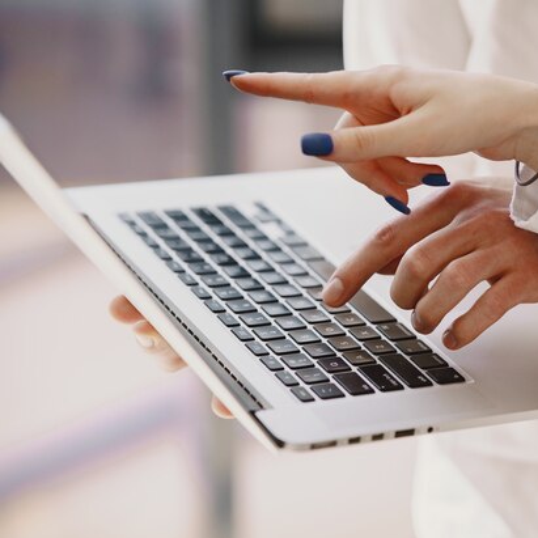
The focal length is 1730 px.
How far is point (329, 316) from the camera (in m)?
0.996
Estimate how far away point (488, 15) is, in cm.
111.5
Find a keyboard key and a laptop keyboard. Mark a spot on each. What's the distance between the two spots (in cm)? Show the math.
Keyboard key: pixel (405, 371), depth: about 92.9 cm
Laptop keyboard: pixel (288, 305), depth: about 100.0 cm
Gap in the image plane: about 7.5 cm
Depth gap = 100.0 - 92.9 = 7.1 cm
Distance = sqrt(gap in the image plane^2 + depth gap^2) = sqrt(7.5^2 + 7.1^2) = 10.3 cm
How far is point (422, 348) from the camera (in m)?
0.965
